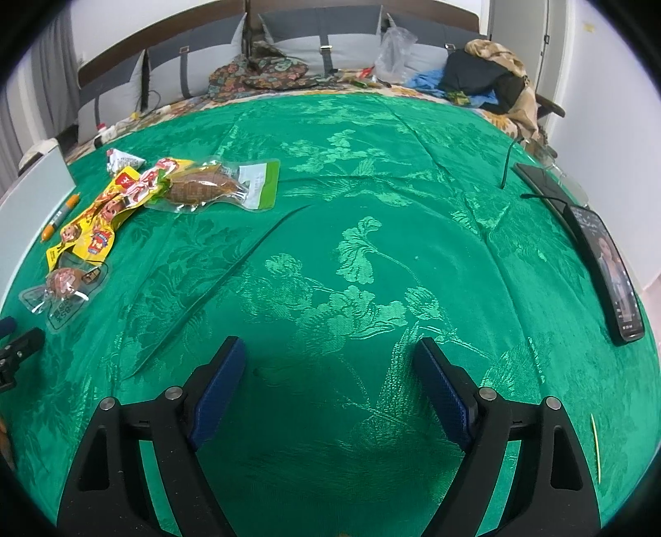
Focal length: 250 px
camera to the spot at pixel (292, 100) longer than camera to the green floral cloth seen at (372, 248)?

Yes.

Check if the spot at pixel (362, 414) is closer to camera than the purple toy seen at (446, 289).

Not in this picture.

